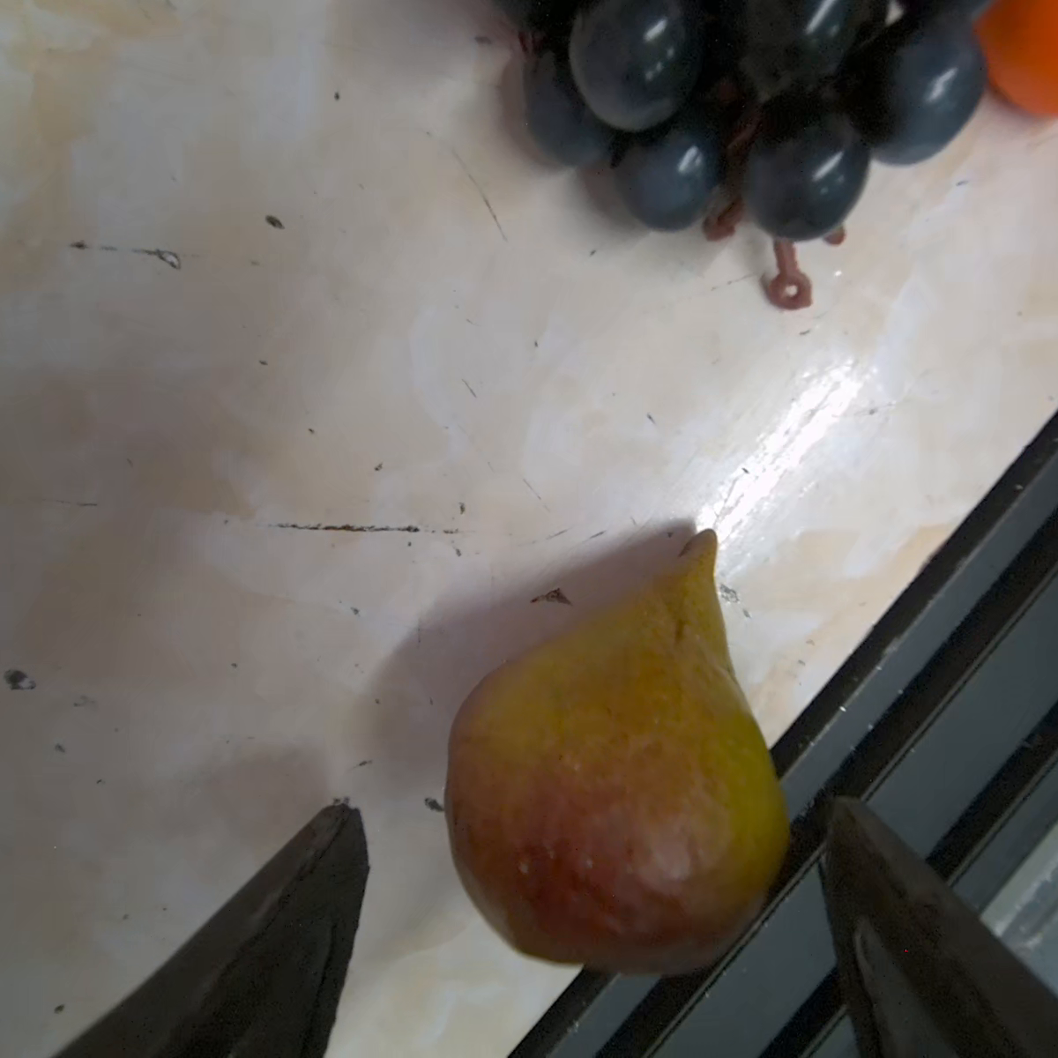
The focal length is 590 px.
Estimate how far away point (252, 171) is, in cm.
10.3
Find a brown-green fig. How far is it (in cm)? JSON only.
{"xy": [610, 799], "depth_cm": 7.3}
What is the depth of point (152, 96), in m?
0.10
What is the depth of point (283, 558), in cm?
11.0
